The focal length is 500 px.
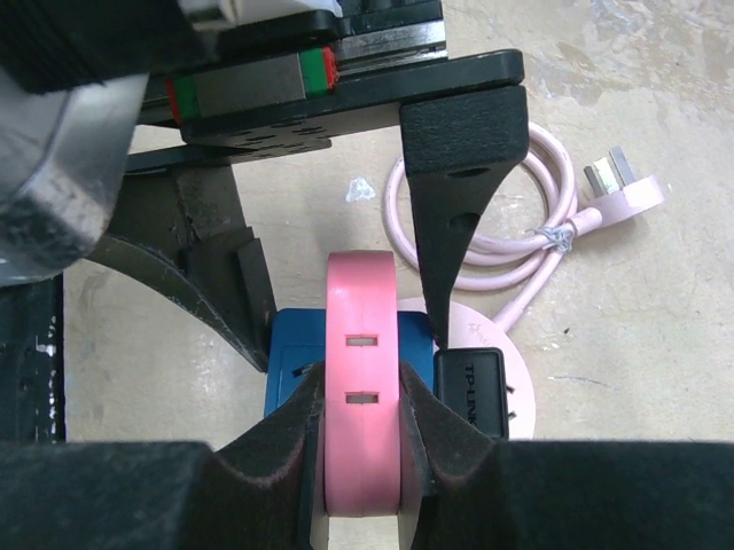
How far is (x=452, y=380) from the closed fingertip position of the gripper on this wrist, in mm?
48

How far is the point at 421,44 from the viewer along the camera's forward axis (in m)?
0.086

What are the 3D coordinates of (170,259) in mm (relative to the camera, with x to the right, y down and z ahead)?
(-53, -4, 134)

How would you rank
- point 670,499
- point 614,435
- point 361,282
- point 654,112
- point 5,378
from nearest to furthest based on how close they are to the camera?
point 670,499, point 361,282, point 614,435, point 5,378, point 654,112

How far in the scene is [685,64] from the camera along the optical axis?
308 mm

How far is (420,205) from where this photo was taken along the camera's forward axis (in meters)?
0.115

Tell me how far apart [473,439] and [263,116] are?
65 millimetres

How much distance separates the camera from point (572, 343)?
260 mm

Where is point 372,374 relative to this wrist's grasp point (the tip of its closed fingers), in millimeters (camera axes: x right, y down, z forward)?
(2, -6, -38)

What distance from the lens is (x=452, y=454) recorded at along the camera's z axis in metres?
0.076

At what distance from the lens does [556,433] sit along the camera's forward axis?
24.7cm

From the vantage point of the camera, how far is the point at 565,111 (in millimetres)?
302

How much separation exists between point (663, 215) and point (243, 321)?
24.1 cm

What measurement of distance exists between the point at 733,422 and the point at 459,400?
16.6cm

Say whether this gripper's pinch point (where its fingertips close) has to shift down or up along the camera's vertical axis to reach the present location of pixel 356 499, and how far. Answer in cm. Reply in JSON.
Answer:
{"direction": "down", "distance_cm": 1.9}

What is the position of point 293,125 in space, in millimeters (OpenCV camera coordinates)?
(-14, -28, 95)

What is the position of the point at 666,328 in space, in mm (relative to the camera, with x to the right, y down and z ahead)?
(158, 28, 260)

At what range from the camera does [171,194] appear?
14.1 cm

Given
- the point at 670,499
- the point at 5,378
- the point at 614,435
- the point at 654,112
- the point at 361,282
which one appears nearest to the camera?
the point at 670,499

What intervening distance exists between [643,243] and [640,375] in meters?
0.073

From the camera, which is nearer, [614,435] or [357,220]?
[614,435]

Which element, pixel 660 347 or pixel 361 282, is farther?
pixel 660 347

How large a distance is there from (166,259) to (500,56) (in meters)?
0.096

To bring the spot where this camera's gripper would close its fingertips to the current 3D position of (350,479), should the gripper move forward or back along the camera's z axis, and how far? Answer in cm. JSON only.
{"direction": "back", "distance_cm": 4.4}

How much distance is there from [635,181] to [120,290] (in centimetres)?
29.0

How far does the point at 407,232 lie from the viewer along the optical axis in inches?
11.19

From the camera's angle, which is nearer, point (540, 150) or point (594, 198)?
point (594, 198)
